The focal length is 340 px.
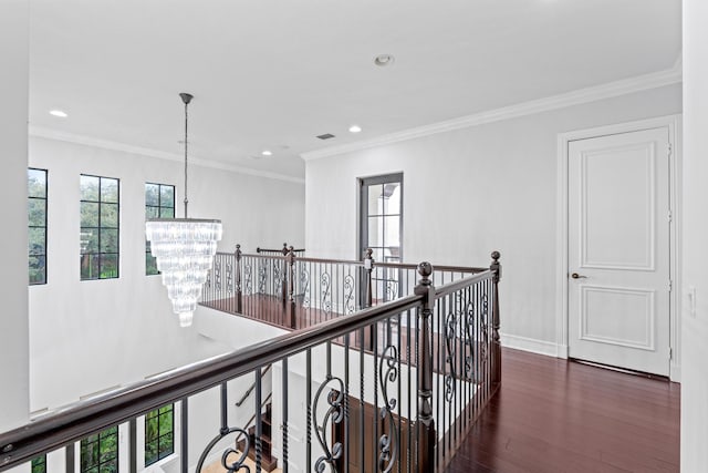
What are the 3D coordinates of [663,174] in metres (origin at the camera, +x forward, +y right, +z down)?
(3.12, 2.82, -0.57)

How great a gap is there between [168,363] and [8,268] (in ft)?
18.0

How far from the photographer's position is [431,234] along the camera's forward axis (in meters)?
4.57

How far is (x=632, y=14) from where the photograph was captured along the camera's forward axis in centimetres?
233

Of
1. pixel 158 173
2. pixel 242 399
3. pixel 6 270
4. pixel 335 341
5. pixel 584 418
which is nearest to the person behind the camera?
pixel 6 270

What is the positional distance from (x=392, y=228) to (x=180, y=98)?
314 cm

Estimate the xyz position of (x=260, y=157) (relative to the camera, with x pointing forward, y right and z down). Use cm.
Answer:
(649, -177, -149)

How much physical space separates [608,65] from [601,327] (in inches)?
95.9

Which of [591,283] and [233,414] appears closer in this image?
[591,283]

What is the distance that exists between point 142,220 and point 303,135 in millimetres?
3181

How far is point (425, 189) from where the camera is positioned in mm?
4664

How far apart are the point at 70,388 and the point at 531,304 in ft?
20.8

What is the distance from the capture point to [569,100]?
3557 mm

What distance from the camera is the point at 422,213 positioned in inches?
185

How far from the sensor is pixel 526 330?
12.6 feet

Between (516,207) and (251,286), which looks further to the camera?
(251,286)

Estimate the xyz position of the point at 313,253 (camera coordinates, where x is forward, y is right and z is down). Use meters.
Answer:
(6.06, -0.72, 0.29)

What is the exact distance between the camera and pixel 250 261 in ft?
20.1

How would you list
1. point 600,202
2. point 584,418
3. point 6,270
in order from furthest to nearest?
point 600,202
point 584,418
point 6,270

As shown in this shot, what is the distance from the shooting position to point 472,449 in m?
2.13

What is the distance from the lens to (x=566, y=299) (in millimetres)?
3584

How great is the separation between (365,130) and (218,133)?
7.06 feet

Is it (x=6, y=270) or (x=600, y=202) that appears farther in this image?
(x=600, y=202)
